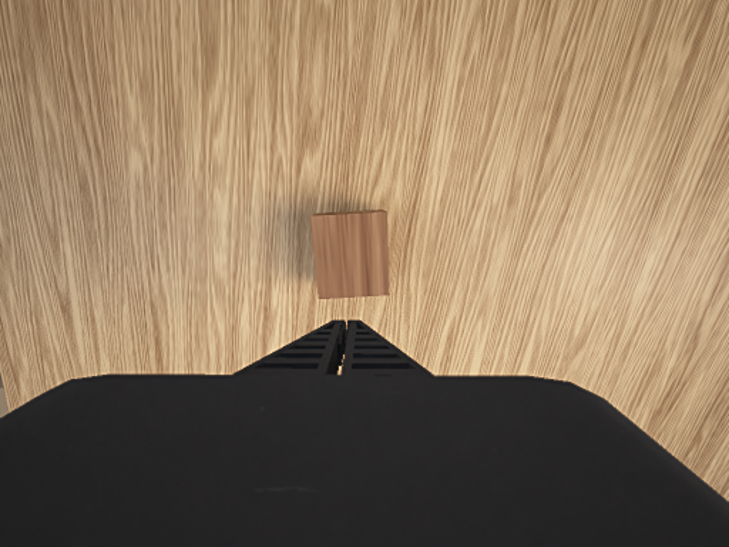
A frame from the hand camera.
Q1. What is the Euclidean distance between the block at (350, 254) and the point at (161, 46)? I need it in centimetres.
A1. about 17.8 centimetres

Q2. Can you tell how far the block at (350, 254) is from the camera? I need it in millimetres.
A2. about 182 millimetres

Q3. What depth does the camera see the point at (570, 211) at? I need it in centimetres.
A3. about 21.2 centimetres

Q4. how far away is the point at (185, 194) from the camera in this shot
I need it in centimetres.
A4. about 20.1 centimetres

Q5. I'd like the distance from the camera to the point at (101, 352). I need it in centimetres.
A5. about 23.3 centimetres

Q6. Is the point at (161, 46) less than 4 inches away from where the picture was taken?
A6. no

